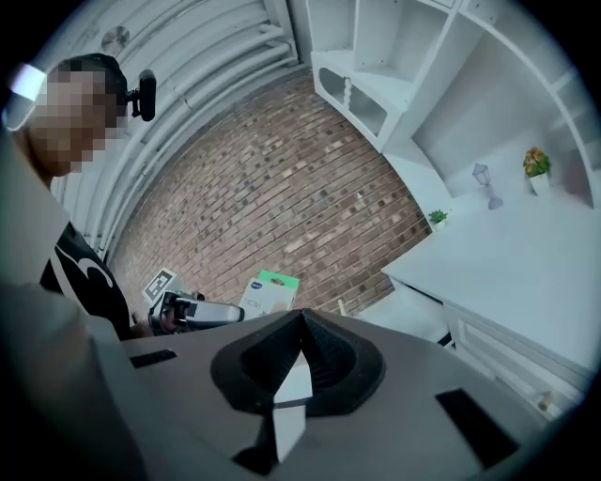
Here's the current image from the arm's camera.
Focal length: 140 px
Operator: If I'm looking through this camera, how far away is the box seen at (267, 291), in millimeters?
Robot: approx. 190 millimeters
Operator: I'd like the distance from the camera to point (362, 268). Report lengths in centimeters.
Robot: approx. 74.8 centimeters
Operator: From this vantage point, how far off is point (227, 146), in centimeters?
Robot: approx. 91.5 centimeters
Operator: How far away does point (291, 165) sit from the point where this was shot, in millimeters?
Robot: approx. 832 millimeters
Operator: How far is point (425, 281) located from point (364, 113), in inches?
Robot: approx. 30.7 inches
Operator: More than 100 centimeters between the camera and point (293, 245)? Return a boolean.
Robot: false
